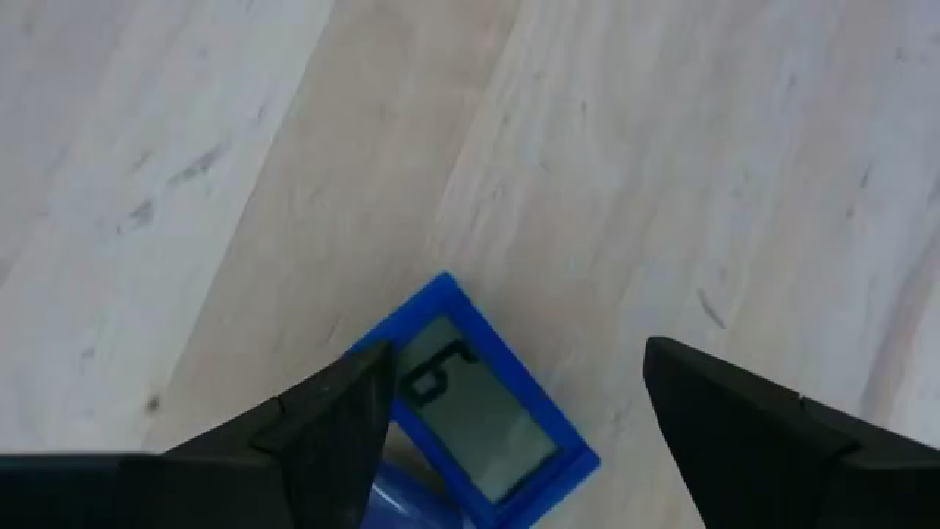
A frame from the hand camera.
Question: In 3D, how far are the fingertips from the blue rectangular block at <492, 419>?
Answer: Approximately 0.8 in

